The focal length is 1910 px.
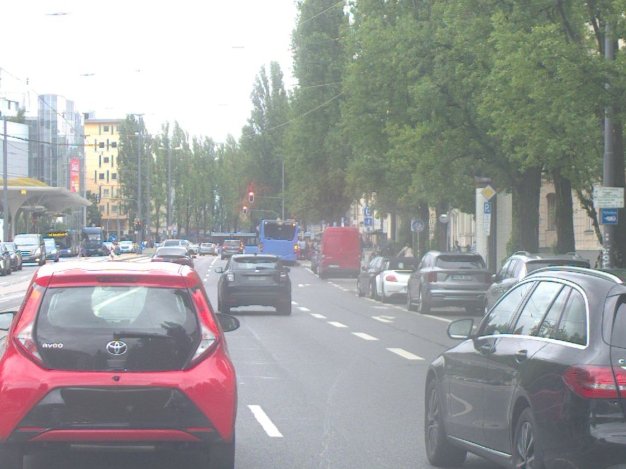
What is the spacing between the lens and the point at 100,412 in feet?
39.1

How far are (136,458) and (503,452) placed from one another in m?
2.35

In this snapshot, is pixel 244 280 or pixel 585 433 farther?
pixel 244 280

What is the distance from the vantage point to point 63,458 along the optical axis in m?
12.3

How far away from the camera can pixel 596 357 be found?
32.8 feet

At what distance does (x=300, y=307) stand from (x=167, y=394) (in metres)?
35.4

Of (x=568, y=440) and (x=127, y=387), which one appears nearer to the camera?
(x=568, y=440)

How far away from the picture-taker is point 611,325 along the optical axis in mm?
10238

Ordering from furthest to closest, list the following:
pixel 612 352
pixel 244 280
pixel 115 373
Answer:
pixel 244 280, pixel 115 373, pixel 612 352

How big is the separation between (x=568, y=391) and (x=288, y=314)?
37881 mm

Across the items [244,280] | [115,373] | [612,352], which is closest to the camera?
[612,352]

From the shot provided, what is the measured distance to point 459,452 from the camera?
13367mm

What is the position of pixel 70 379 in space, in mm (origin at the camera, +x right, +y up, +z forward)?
(-1530, -910, 12011)

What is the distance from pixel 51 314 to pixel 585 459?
12.3 feet

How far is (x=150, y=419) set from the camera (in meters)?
12.0

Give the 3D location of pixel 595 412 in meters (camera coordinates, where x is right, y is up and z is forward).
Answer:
(1.46, -0.92, 9.94)

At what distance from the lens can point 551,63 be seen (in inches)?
1862

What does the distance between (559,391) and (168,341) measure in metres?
3.08

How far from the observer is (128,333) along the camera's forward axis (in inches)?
474

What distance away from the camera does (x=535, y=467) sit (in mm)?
11429

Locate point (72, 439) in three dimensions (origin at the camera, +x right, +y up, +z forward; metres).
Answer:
(-1.48, -1.25, 11.70)

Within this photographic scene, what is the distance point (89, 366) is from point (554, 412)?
3081mm

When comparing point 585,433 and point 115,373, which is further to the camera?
point 115,373
